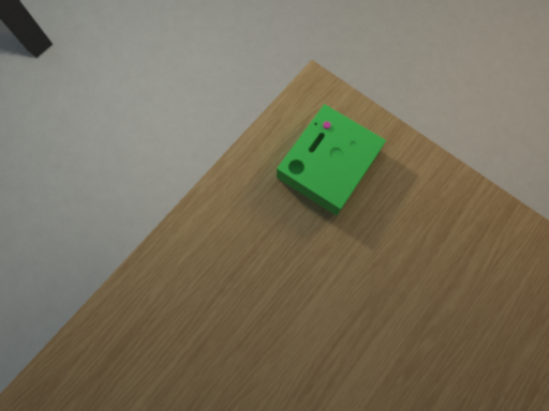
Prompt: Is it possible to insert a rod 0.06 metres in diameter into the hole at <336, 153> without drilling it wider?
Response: no

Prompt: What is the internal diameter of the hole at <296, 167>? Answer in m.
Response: 0.04

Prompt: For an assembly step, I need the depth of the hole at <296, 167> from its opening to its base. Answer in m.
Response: 0.03

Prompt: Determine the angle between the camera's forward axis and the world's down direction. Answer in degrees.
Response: 17

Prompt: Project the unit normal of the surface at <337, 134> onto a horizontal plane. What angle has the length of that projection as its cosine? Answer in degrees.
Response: 90

